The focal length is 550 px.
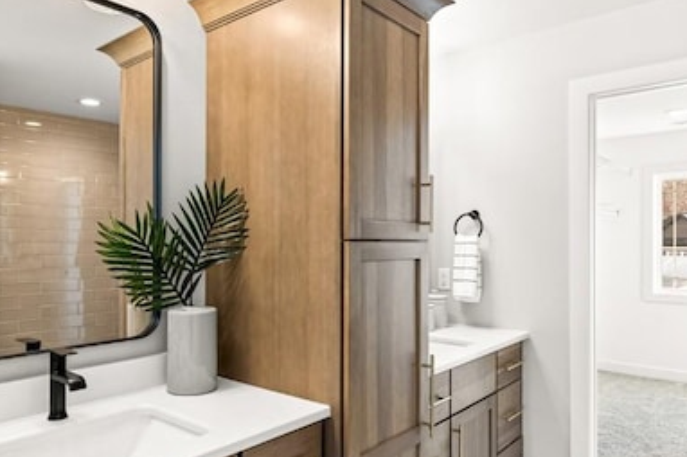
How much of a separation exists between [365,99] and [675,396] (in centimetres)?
472

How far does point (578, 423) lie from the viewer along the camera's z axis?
2.65 m

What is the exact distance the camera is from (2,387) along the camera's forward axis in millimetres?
1404

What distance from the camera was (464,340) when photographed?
2.63 metres

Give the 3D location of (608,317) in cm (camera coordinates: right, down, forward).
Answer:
(287, 97, 593)

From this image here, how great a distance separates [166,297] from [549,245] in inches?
76.7

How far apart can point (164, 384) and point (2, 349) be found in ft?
1.65

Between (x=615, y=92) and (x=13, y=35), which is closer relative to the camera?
(x=13, y=35)

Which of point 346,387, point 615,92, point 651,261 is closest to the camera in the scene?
point 346,387

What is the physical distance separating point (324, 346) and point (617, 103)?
373 centimetres

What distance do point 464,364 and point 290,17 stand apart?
1521 mm

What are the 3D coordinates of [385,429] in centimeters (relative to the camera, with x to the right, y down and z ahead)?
(13, 61, 164)

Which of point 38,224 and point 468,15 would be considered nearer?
point 38,224

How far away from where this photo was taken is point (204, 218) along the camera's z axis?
1.70 meters

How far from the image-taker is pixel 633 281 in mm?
5749

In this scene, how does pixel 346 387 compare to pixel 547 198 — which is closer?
pixel 346 387

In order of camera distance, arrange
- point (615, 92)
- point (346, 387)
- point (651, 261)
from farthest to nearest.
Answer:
point (651, 261) → point (615, 92) → point (346, 387)

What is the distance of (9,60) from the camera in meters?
1.52

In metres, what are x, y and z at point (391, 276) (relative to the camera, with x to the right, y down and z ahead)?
(0.15, 0.15, 1.68)

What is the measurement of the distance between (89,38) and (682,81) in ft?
7.87

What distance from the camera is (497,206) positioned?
299 cm

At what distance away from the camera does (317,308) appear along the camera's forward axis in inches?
61.0

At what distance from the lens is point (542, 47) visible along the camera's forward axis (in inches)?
112
